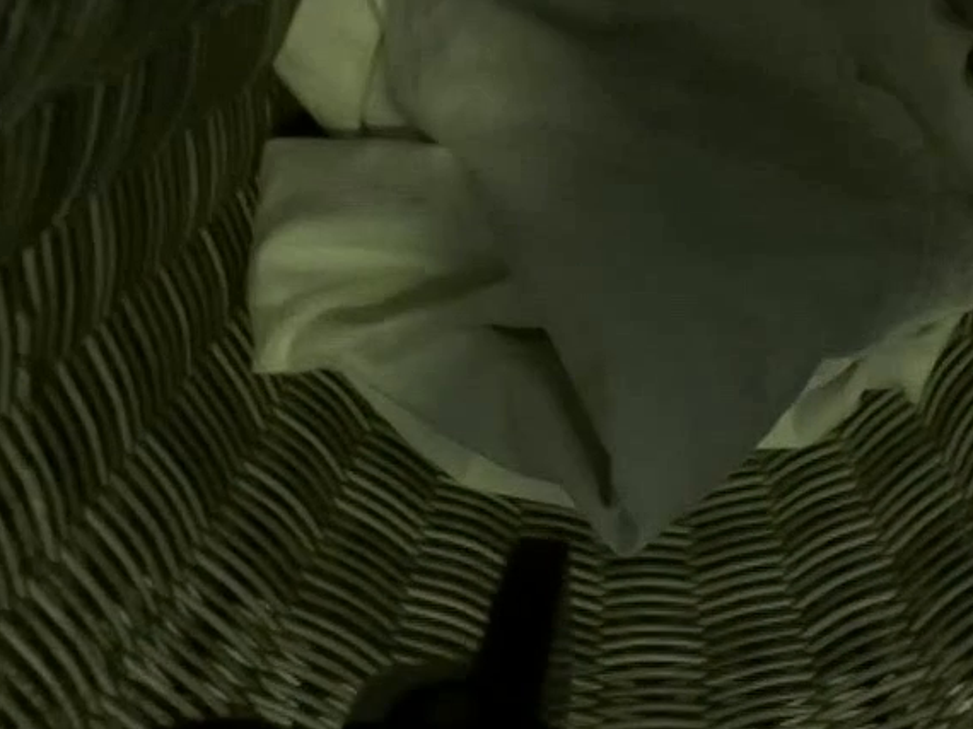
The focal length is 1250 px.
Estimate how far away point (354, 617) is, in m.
0.33
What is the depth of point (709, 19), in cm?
29.6
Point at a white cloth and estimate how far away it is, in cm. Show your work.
Position in the image: (728, 154)
Opposite edges: (294, 24), (961, 314)
Apparent size = sqrt((961 - 294)**2 + (314 - 24)**2) = 727 px
Real size ~ 18.7 cm
Distance from the camera = focal length * real size / apparent size = 1250 * 18.7 / 727 = 32.2 cm
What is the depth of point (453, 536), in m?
0.36
